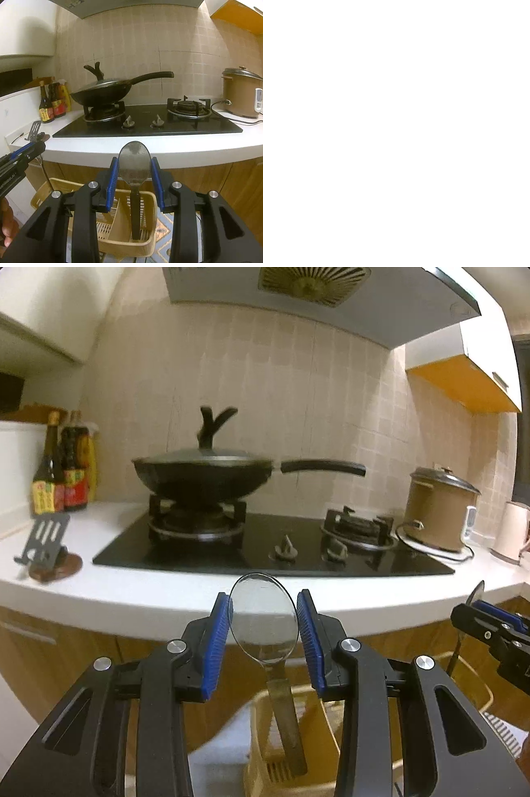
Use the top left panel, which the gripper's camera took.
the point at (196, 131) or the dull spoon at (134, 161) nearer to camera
Looks like the dull spoon at (134, 161).
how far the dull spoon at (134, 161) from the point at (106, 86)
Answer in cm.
I'd say 38.9 centimetres.
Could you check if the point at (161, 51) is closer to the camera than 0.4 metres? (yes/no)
no
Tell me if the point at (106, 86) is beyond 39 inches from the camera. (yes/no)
no
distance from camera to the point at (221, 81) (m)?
Approximately 0.659 metres.
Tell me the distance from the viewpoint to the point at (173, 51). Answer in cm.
Estimated at 65.1 centimetres.
